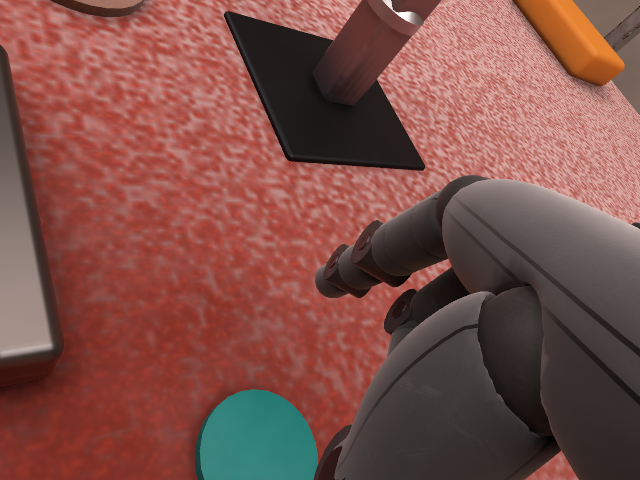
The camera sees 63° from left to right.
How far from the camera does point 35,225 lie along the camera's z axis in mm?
178

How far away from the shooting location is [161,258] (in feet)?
0.74

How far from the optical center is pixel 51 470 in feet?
0.53

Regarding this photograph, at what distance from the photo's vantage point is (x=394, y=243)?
15.7cm

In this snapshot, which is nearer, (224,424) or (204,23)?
(224,424)

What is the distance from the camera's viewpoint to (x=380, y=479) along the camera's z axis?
0.09 metres

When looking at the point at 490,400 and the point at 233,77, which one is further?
the point at 233,77

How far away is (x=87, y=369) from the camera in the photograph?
0.604ft

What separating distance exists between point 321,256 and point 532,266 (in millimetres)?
198

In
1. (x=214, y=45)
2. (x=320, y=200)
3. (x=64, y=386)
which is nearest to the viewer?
(x=64, y=386)

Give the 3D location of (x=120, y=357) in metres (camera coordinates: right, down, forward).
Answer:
(-0.074, 0.044, 0.193)

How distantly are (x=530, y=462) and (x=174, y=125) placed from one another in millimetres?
241

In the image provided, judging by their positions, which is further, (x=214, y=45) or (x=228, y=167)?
(x=214, y=45)

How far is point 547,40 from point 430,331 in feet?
2.84

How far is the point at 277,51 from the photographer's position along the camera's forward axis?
363 millimetres

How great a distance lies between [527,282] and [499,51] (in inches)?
26.11

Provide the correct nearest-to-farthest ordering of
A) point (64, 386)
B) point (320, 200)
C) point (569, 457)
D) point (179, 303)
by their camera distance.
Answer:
point (569, 457) → point (64, 386) → point (179, 303) → point (320, 200)

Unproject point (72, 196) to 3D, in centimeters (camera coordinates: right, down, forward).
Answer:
(-10.4, -1.8, 21.8)

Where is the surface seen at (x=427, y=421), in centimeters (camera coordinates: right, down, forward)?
(1.8, 3.0, 8.6)

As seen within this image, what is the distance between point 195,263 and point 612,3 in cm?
244.4

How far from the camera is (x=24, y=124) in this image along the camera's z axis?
224 mm

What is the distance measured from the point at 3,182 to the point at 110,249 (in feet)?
0.16

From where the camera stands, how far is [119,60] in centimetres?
27.8
